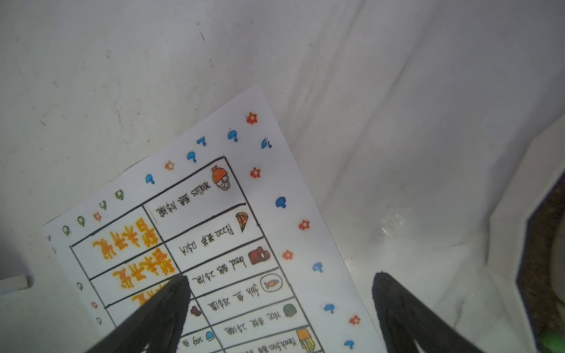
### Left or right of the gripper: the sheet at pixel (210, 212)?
left

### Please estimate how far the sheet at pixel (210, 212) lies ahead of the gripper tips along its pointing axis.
approx. 4.6 cm

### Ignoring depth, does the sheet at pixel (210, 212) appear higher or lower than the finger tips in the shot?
higher

